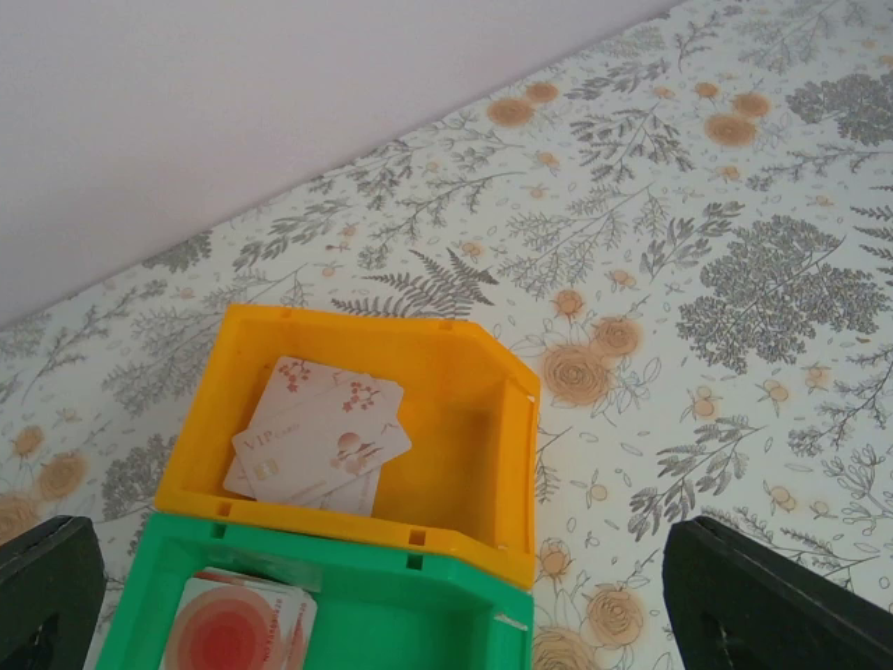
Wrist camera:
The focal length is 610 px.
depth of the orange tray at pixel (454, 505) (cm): 34.4
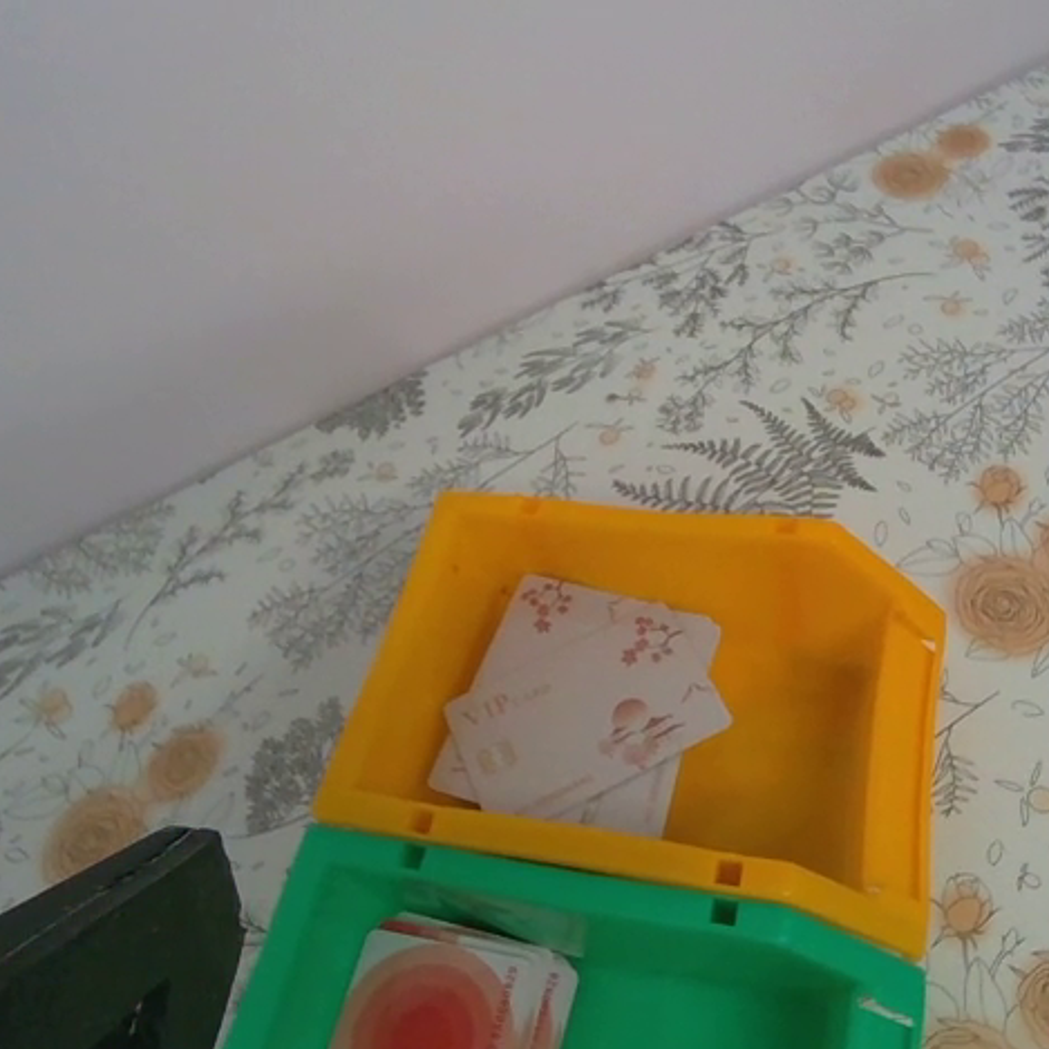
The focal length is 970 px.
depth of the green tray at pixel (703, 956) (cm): 27.9
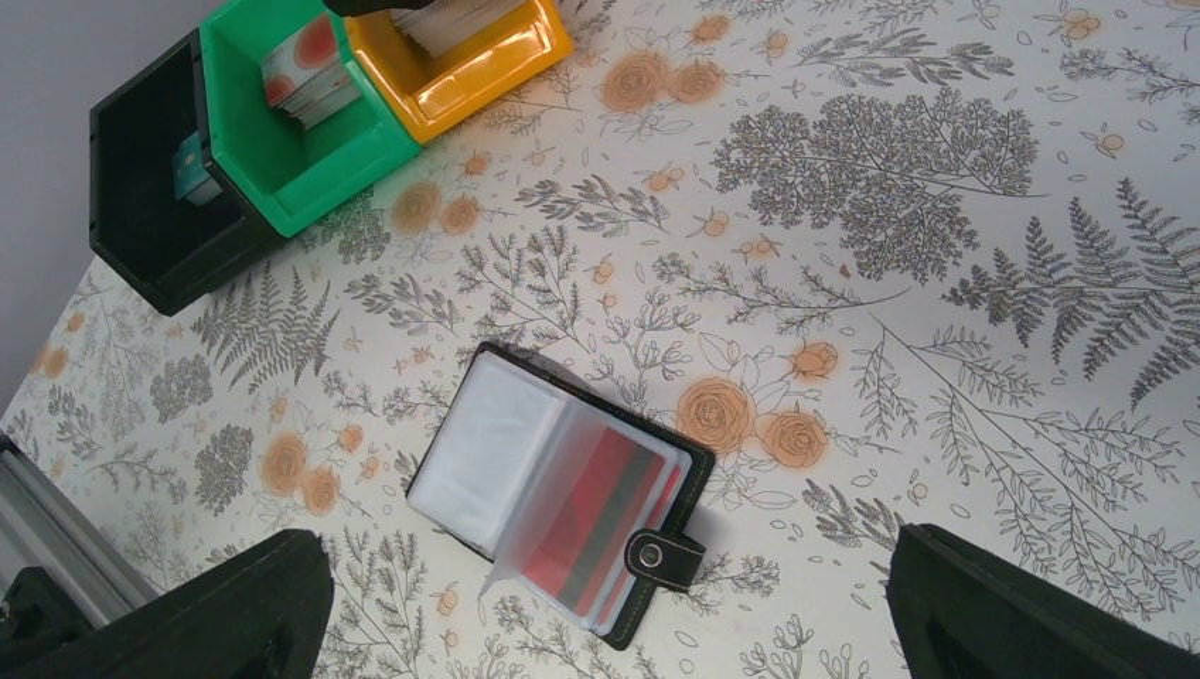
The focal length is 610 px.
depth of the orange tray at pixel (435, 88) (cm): 38.6
